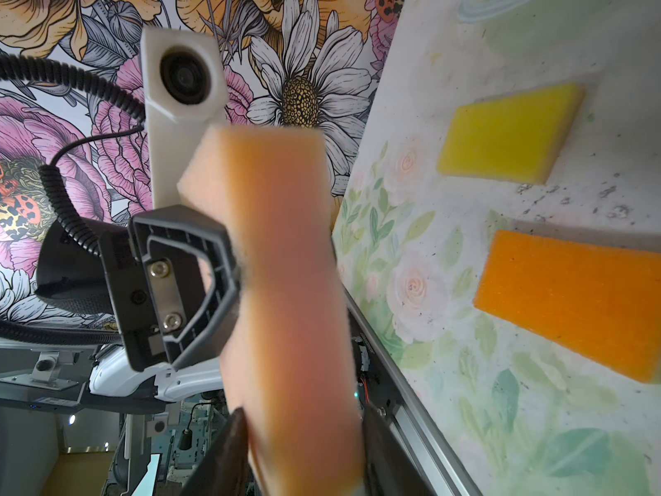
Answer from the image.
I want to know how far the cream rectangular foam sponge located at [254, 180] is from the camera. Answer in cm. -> I'd say 6.4 cm.
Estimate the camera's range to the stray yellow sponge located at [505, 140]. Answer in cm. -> About 25.4 cm.
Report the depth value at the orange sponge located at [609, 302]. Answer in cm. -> I'd estimate 17.4 cm.
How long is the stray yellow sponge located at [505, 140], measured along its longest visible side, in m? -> 0.109 m, roughly.
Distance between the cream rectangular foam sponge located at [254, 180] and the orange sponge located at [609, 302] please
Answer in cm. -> Best guess: 23.5 cm.
